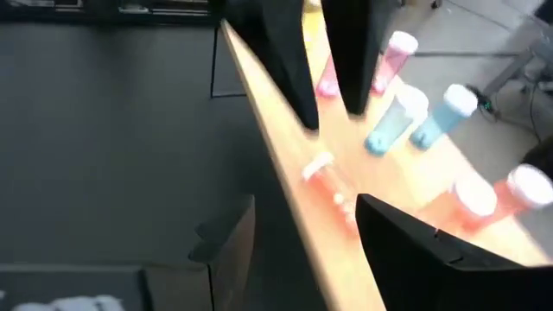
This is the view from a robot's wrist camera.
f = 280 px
quick q: the surface at (443, 47) under 100cm from the cam?
Answer:
No.
whats closer to the camera the surface at (187, 231) or the surface at (89, 51)
Answer:
surface at (187, 231)
How far does the camera sit from the surface at (14, 238)? (in centimeters)
Answer:
28.2
Distance of the surface at (11, 230) from the lens? (in centimeters)
Answer:
28.5
I'd like to know the distance between the surface at (11, 230) and the surface at (396, 56). (in centimeters)
Answer:
43.2
between the surface at (396, 56) and the surface at (538, 140) which is further from camera
Answer:
surface at (538, 140)
What distance separates the surface at (538, 140) from the surface at (89, 51)? (in centimeters)
Answer:
298.5
Determine the distance from the surface at (443, 47) to the surface at (14, 238). (in centimeters)
Answer:
340.0
